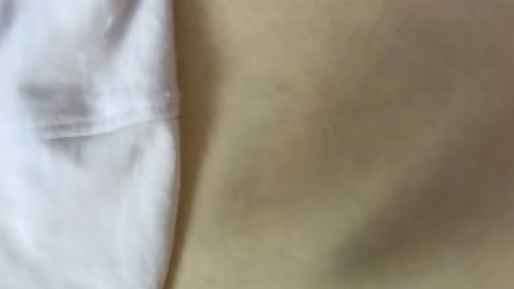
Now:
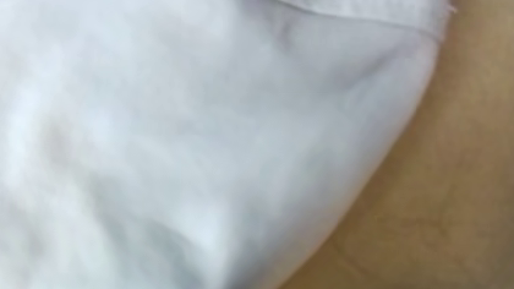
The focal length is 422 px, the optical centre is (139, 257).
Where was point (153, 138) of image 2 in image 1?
[49, 229]
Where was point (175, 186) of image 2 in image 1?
[67, 254]
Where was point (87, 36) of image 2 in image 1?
[3, 179]
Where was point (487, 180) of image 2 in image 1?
[276, 187]
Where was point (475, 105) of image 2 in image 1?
[243, 139]
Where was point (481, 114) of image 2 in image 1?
[250, 142]
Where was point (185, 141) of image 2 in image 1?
[64, 226]
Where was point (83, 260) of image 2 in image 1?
out of view
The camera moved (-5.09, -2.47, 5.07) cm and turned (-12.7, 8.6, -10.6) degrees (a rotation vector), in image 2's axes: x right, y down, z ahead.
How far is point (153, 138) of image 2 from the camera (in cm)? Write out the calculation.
In image 1: (49, 229)
Lens distortion: small
Corrected for the turn = (49, 229) rotated by (12.7, -8.6, 10.6) degrees = (-9, 105)
Parallax in x = -9 - 153 = -162 px
Pixels from centre = -9 - 139 = -148 px
Depth = (focal length · move right - pixels from centre · move ahead) / parallax = (422 · (-5.09) - (-148) · 5.07) / (-162) = (-2147.98 - (-750.36)) / (-162) = -1397.62 / (-162) = 8.6 cm
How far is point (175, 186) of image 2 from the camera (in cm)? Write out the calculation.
In image 1: (67, 254)
Lens distortion: small
Corrected for the turn = (67, 254) rotated by (12.7, -8.6, 10.6) degrees = (7, 137)
Parallax in x = 7 - 175 = -168 px
Pixels from centre = 7 - 139 = -132 px
Depth = (focal length · move right - pixels from centre · move ahead) / parallax = (422 · (-5.09) - (-132) · 5.07) / (-168) = (-2147.98 - (-669.24)) / (-168) = -1478.74 / (-168) = 8.8 cm
